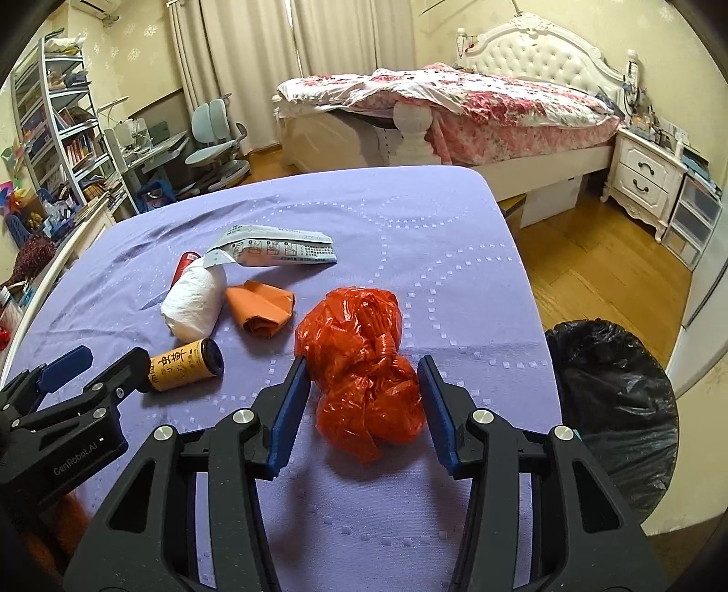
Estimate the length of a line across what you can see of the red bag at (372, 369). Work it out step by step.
True size ~ 3.9 cm
Edge pixels: (316, 386), (407, 360)
Size in the image = sqrt((407 - 316)**2 + (386 - 360)**2) = 95 px
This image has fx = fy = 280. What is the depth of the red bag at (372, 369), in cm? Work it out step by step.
Depth = focal length * true size / size in the image = 280 * 3.9 / 95 = 11.5 cm
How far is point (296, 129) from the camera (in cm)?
152.9
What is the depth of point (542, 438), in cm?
6.5
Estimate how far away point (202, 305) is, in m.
0.164
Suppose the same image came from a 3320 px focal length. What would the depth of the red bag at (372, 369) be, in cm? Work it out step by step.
Depth = focal length * true size / size in the image = 3320 * 3.9 / 95 = 136.3 cm
